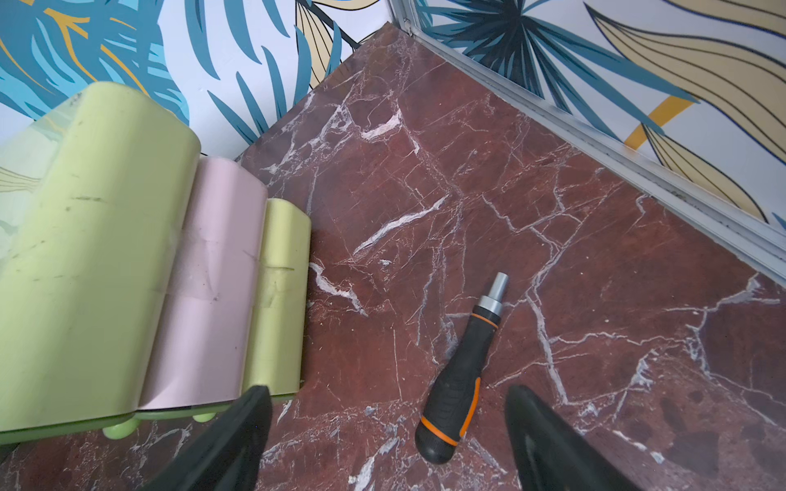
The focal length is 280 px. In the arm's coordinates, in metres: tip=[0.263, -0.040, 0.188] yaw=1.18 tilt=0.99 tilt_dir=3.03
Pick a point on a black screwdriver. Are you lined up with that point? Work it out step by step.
Black screwdriver: at (451, 403)
Spot straight below the gripper: (460, 395)
Offset right in the image ≈ -0.007 m
Offset up in the image ≈ -0.005 m
Image right, in the arm's axes = (cos(yaw), sin(yaw)) = (cos(1.18), sin(1.18)) = (0.381, 0.925)
Image up, in the arm's axes = (-sin(yaw), cos(yaw)) = (-0.925, 0.381)
Move = offset right · image right + offset up · image up = -0.007 · (0.381, 0.925) + (-0.005) · (-0.925, 0.381) = (0.002, -0.008) m
New position = tip + move = (0.263, -0.040) + (0.002, -0.008) = (0.265, -0.048) m
Length of the move = √(0.002² + (-0.008)²) = 0.008 m
Lined up (within 0.02 m)? 0.008 < 0.02, so yes
